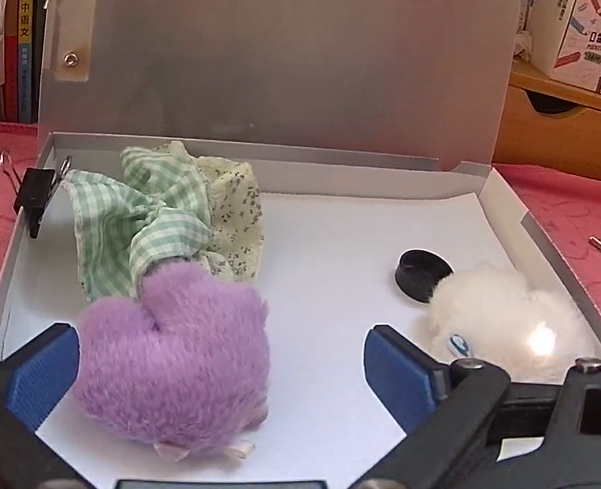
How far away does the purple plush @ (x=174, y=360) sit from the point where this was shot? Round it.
18 centimetres
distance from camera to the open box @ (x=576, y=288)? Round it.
29 centimetres
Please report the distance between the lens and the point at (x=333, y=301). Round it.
28 centimetres
